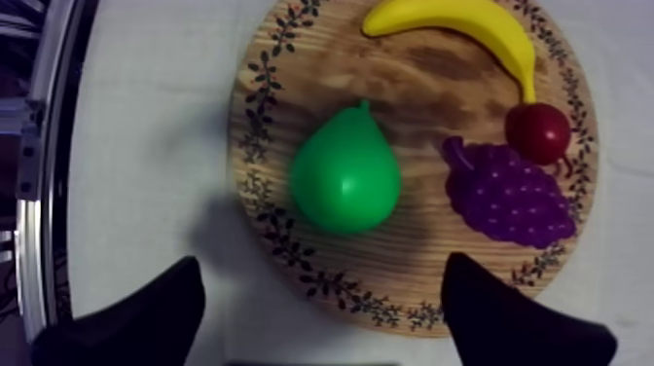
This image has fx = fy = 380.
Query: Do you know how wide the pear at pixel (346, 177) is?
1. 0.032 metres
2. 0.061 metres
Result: 2. 0.061 metres
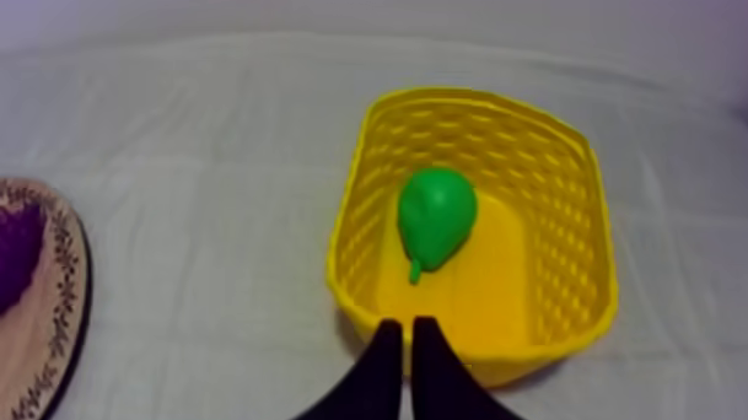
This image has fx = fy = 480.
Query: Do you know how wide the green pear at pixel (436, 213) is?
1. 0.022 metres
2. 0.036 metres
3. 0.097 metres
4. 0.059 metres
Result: 4. 0.059 metres
